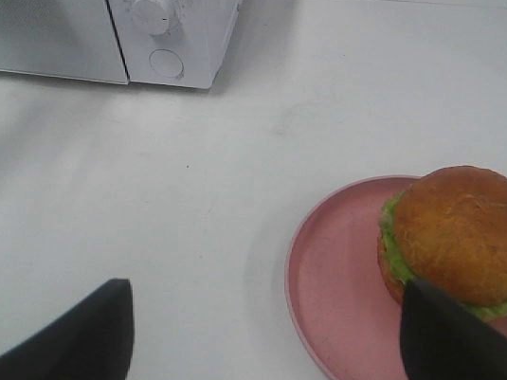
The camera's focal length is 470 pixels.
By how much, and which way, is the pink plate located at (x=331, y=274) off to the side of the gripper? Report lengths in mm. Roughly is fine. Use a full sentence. Laterally, the pink plate lies away from the gripper tips by 54mm right.
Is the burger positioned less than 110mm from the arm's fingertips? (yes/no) No
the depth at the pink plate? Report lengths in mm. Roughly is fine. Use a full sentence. In this image, the depth of the pink plate is roughly 380mm.
